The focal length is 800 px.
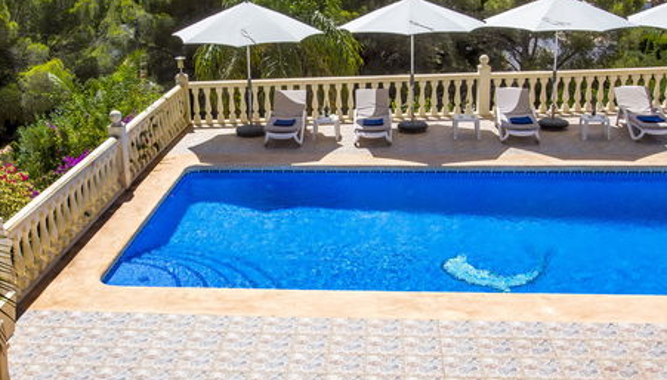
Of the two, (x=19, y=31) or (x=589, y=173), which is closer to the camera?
(x=589, y=173)

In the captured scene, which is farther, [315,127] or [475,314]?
[315,127]

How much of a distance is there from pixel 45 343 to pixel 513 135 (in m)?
8.44

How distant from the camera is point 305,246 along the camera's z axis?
9.82 m

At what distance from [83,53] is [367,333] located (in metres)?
21.1

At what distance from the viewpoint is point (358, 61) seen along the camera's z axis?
16612mm

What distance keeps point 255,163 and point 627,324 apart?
6.46m

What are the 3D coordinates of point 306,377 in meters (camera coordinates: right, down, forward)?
(-0.21, 1.42, 6.09)

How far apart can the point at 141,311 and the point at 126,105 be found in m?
6.13

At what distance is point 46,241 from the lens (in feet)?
26.8

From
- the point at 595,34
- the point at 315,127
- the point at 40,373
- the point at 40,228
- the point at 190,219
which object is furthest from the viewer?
the point at 595,34

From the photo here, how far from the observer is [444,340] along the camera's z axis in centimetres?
669

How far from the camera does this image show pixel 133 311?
7.28 metres

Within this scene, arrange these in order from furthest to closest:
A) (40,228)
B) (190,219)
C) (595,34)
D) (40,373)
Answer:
(595,34)
(190,219)
(40,228)
(40,373)

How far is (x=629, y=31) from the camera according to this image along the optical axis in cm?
2274

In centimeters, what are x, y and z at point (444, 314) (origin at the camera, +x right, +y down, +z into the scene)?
(97, 109, 719)

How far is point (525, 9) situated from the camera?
13148 millimetres

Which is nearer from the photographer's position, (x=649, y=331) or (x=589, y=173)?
(x=649, y=331)

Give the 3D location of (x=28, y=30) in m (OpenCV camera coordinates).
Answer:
(-9.88, -5.18, 25.13)

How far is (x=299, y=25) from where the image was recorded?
42.3 feet

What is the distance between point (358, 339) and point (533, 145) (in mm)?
6936

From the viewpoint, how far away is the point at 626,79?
46.9 feet

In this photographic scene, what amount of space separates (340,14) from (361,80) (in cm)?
462
